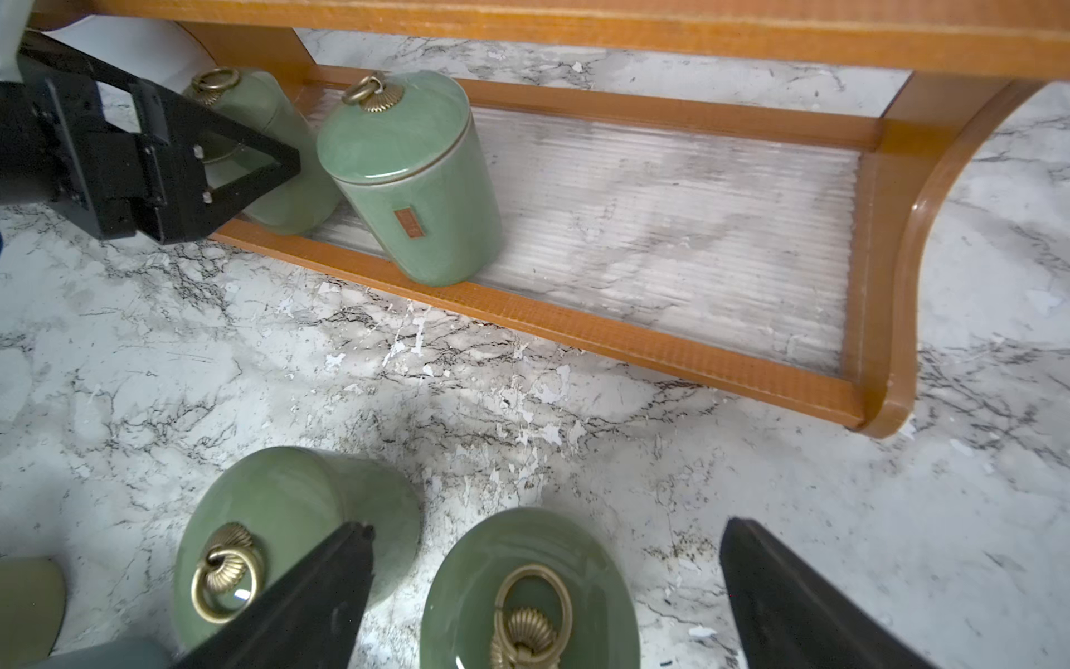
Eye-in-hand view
> Rotate this image 180 degrees: would the straddled green canister near x=399, y=140 then appear lower than the sage green tea canister near x=287, y=493?
yes
> Pushed sideways the short way to the frame's border, which border does the sage green tea canister near x=287, y=493 hit, right or left?
left
> Which side edge, right or left, would the sage green tea canister near x=287, y=493 leave the frame through if it took the longest horizontal path out?
right
